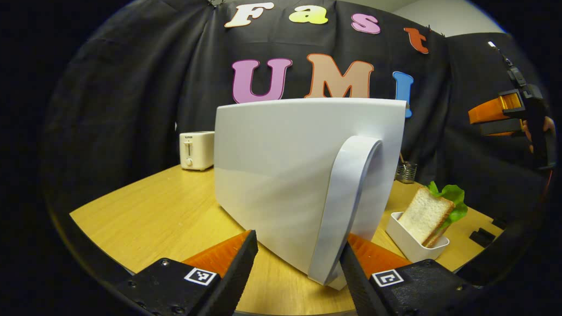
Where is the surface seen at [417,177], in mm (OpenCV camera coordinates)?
(817, 132, 806)

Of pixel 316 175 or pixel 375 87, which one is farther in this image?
pixel 375 87

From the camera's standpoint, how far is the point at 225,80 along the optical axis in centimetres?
78.9

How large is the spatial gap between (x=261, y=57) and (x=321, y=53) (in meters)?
0.30

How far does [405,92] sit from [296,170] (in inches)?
36.05

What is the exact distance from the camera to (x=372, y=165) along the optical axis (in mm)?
109

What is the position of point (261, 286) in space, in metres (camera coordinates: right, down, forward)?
(-0.028, 0.171, 0.150)

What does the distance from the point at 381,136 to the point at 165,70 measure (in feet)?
3.10

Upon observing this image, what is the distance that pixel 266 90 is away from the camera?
0.76 m

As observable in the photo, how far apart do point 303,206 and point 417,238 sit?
0.761 ft

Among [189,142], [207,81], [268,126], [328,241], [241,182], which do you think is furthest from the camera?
[207,81]

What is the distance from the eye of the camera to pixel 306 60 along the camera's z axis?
0.70 m

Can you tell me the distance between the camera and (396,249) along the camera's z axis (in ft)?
0.70

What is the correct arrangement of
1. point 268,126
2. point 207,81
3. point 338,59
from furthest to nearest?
point 207,81, point 338,59, point 268,126

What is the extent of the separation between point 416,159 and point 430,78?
0.57 m

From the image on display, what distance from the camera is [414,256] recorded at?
0.16m

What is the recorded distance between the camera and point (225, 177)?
279 millimetres

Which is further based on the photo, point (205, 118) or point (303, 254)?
point (205, 118)

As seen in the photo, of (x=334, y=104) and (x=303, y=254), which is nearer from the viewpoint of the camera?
(x=334, y=104)

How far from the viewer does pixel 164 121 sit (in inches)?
27.64

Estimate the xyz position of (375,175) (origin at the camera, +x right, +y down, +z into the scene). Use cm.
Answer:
(6.6, 1.5, 10.9)

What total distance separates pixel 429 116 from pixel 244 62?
1.06 meters

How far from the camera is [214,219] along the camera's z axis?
0.30 metres
